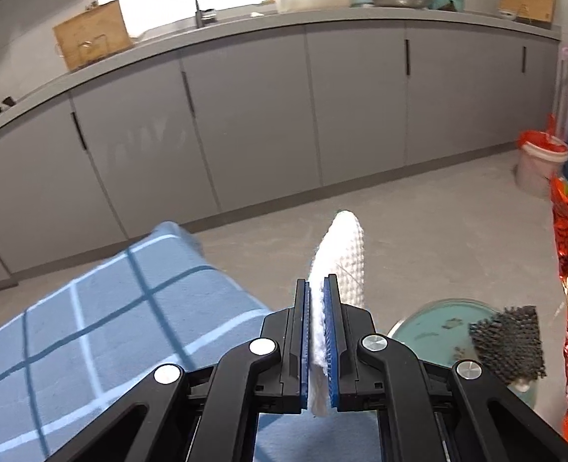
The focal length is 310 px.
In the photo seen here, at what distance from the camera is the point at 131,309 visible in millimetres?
331

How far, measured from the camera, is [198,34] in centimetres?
80.0

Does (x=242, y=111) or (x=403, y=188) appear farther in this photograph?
(x=403, y=188)

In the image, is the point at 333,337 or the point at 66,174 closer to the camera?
the point at 333,337

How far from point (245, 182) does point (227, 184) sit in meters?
0.072

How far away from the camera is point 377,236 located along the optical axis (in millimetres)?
1079

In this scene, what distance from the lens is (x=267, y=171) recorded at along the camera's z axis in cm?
116.3

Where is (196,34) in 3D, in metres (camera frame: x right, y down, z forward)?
(-0.293, -0.609, 0.798)

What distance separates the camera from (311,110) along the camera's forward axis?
3.451 ft

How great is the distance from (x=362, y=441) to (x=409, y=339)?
0.231 metres

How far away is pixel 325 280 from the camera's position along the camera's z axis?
0.384 ft

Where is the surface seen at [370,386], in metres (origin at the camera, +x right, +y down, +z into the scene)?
(0.021, 0.040, 0.068)

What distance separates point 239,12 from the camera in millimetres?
1208

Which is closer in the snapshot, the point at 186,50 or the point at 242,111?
the point at 186,50

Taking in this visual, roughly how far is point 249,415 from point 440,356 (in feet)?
1.515

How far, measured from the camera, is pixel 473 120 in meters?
1.219

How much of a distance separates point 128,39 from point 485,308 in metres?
1.557

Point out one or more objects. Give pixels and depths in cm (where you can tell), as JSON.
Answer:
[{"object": "bin", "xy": [440, 321], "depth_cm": 38.4}, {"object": "blue checked tablecloth", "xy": [107, 321], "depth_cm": 31.7}, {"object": "white paper towel", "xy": [340, 251], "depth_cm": 14.5}, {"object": "white bucket", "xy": [539, 167], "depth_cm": 95.8}, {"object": "dark mesh scourer", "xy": [510, 346]}]
